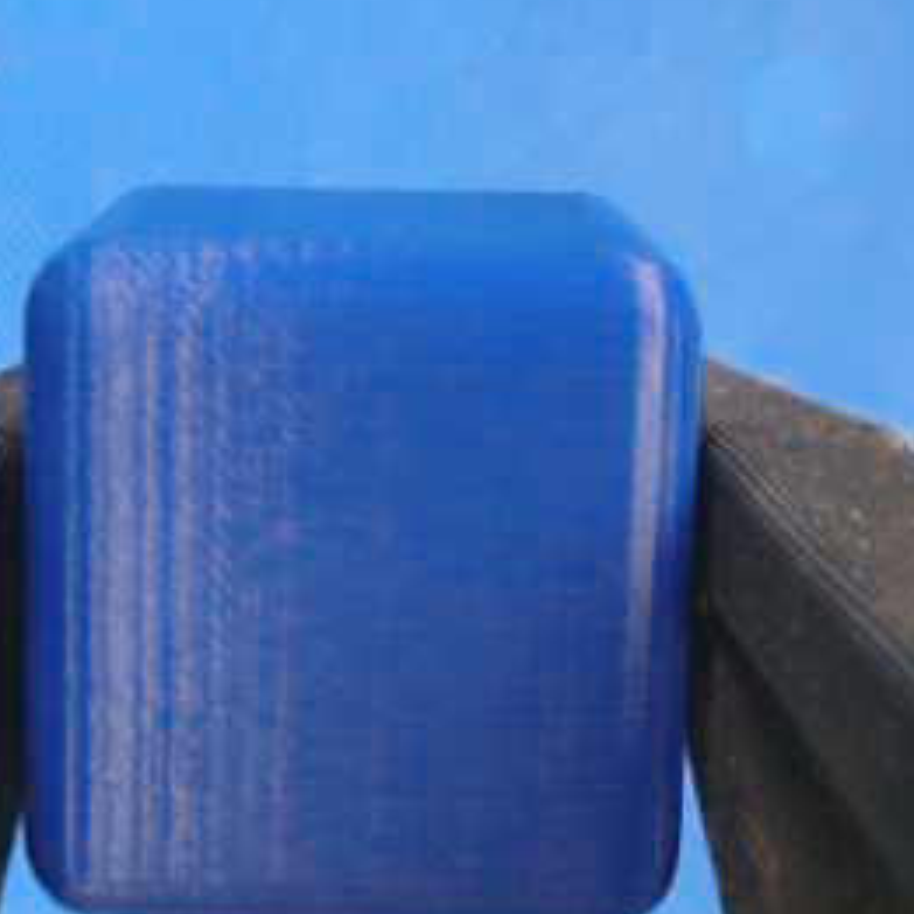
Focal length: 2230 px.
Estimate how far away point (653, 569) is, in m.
0.12
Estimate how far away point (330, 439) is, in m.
0.12
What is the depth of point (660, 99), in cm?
24.9
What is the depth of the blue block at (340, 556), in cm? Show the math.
Physical span ≈ 3.6 cm
Edge pixels: (30, 549), (688, 565)
Span in pixels = √((688 − 30)² + (565 − 549)²) = 658 px
Depth = focal length × physical span / span in pixels = 2230 × 3.6 / 658 = 12.2 cm
